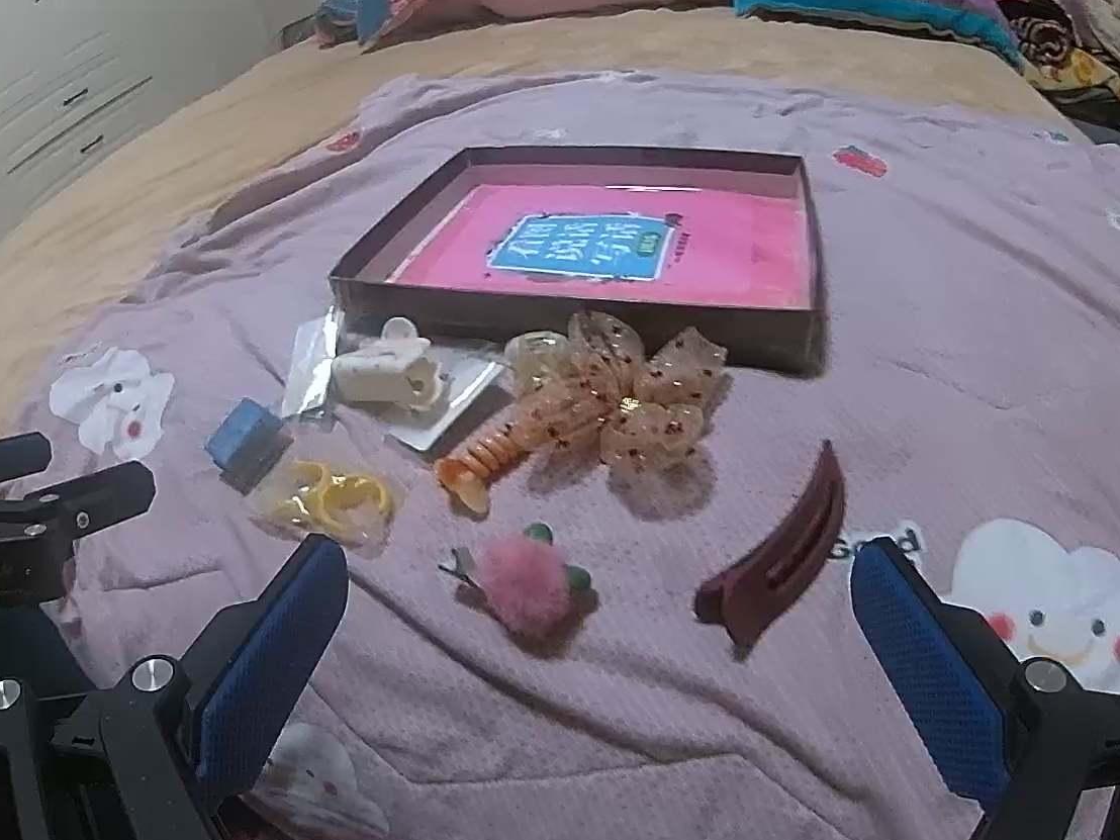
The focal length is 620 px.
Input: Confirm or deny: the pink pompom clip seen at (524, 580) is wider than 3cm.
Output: Yep.
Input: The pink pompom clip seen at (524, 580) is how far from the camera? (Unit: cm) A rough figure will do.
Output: Roughly 23cm.
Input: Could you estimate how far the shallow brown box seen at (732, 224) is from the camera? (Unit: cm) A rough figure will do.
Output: Roughly 46cm.
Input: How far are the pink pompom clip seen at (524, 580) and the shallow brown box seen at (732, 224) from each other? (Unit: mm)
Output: Roughly 333mm.
